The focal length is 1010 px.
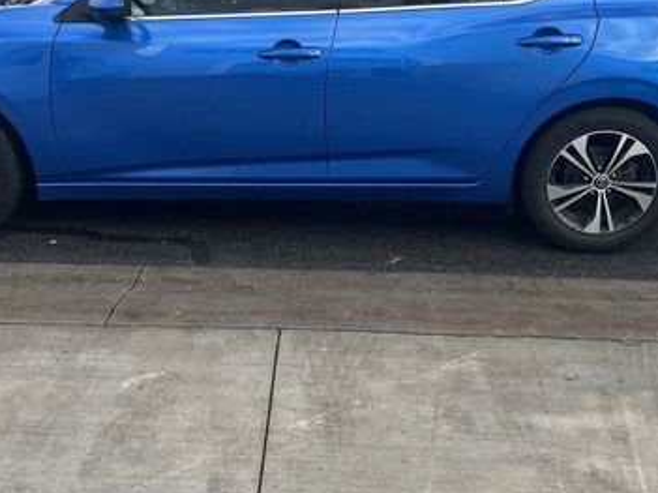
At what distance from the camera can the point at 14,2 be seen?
446 cm

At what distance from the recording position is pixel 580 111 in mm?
4281

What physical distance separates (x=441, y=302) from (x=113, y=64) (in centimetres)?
168

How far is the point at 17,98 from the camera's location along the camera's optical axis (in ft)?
13.9

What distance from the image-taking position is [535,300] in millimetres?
4055

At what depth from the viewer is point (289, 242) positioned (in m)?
4.61

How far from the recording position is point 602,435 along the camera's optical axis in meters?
3.14

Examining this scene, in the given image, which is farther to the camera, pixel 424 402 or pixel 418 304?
pixel 418 304

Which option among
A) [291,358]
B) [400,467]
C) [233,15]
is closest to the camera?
[400,467]

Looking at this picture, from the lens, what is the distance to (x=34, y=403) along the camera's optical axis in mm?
3258

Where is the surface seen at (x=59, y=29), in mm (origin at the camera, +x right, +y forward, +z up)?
(-1142, 4177, 919)

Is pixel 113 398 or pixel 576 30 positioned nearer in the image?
pixel 113 398

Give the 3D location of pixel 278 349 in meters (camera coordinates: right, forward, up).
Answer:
(-0.18, 3.60, -0.36)

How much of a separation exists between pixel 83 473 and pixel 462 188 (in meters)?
2.17

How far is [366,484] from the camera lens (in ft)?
9.54

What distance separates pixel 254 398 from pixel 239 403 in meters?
0.06

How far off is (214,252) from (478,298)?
1202mm

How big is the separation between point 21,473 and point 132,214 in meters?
2.12

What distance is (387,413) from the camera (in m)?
3.23

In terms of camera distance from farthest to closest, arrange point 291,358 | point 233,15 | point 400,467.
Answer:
point 233,15 > point 291,358 > point 400,467

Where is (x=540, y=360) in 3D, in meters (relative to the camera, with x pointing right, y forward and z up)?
(0.74, 3.56, -0.40)

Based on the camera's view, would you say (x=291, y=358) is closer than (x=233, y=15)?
Yes

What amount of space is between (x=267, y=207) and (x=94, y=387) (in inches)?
72.4
